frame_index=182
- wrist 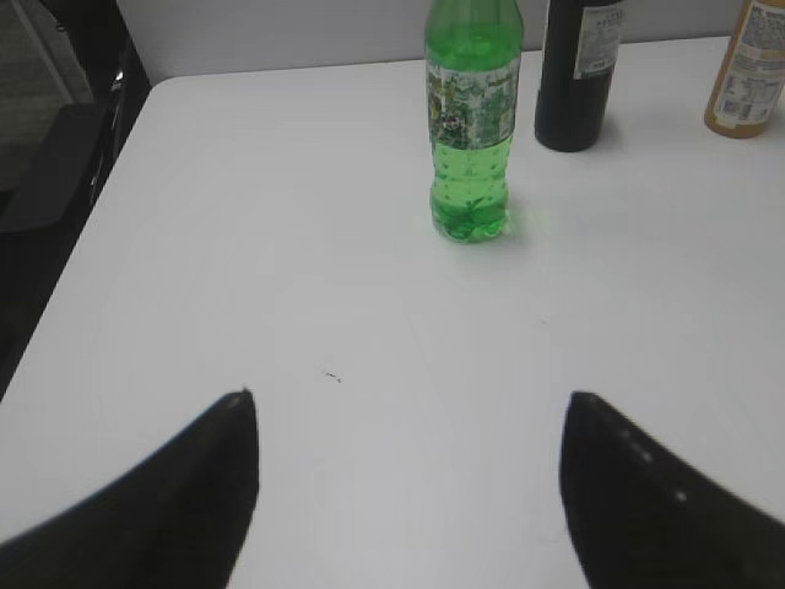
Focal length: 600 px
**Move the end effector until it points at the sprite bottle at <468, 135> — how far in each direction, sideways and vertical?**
4.4cm right, then 2.1cm up

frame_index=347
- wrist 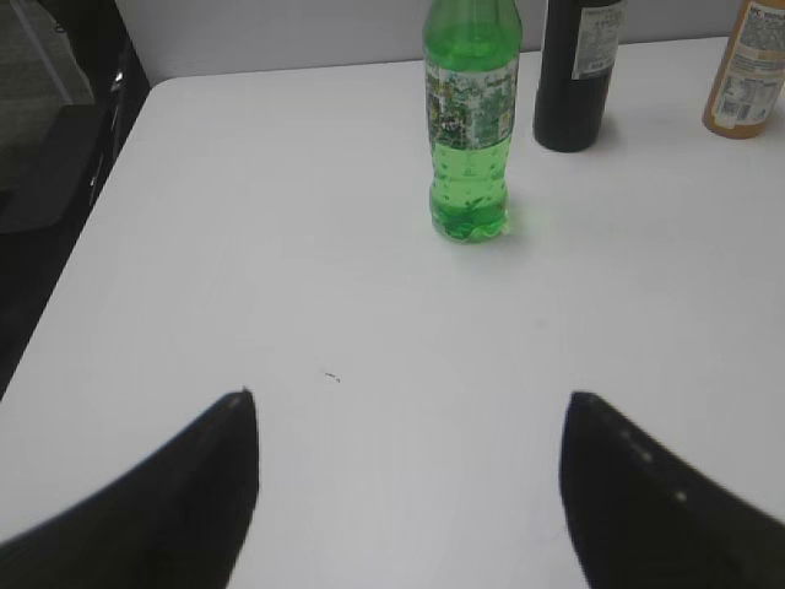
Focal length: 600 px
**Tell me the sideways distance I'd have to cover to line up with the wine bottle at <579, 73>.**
14.3cm right

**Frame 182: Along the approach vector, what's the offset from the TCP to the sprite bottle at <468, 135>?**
about 30.5cm

